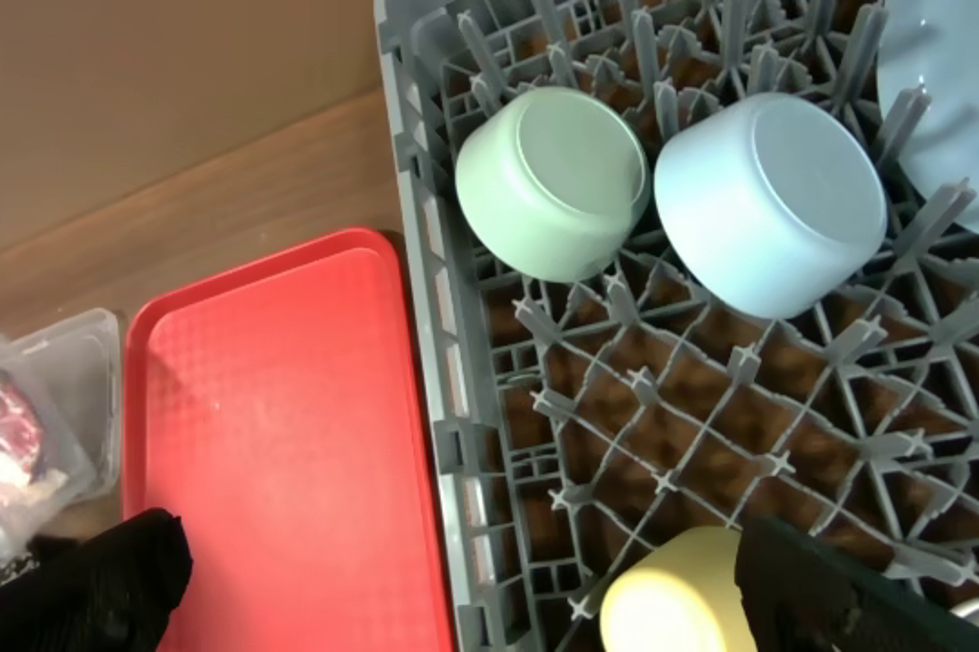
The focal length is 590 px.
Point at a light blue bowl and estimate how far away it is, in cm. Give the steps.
Pixel: (769, 200)
Opposite edges: (707, 117), (834, 287)
Apparent size = √((834 − 707)² + (287 − 117)²) = 212 px
Physical size ≈ 10.4 cm
Depth = focal length × physical size / apparent size = 590 × 10.4 / 212 = 28.9 cm
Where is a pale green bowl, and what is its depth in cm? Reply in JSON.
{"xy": [553, 162], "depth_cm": 32.2}
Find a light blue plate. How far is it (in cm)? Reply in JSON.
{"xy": [972, 82], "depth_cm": 29.5}
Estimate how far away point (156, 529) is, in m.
0.087
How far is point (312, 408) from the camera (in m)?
0.479
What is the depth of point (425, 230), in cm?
37.0
